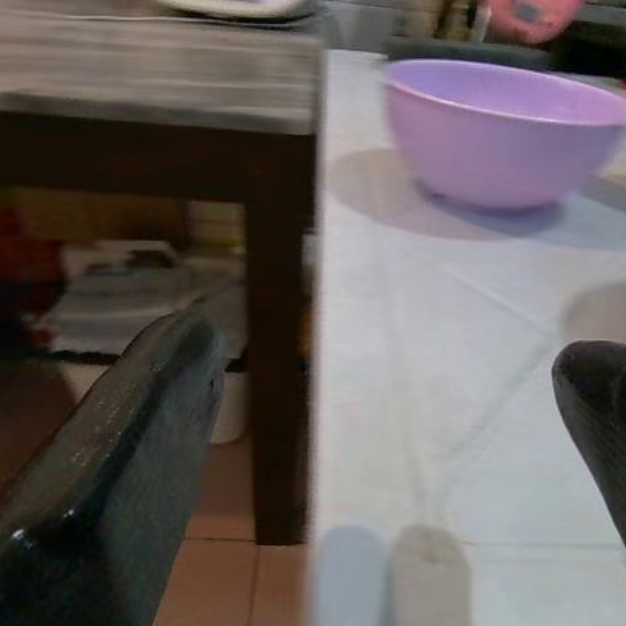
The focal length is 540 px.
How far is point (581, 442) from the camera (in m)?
0.095
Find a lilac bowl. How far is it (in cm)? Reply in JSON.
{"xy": [506, 130], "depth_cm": 24.8}
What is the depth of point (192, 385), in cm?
8.1
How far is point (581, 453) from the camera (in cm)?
9.7
